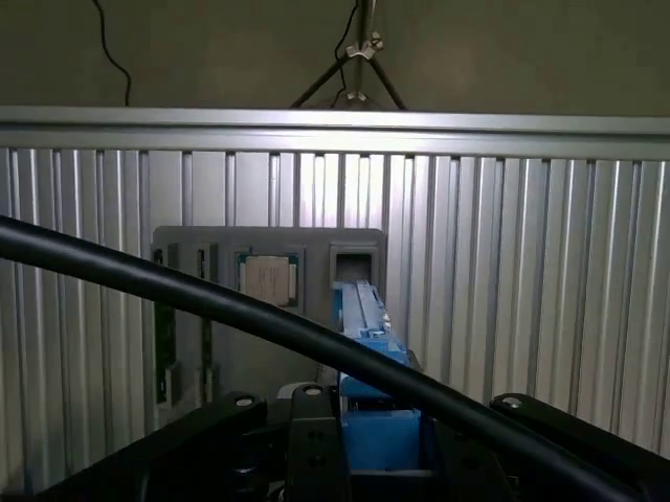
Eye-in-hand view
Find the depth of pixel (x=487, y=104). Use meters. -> approximately 1.206 m
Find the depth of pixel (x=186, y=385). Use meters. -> approximately 0.373 m
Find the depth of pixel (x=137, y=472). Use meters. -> approximately 0.076 m
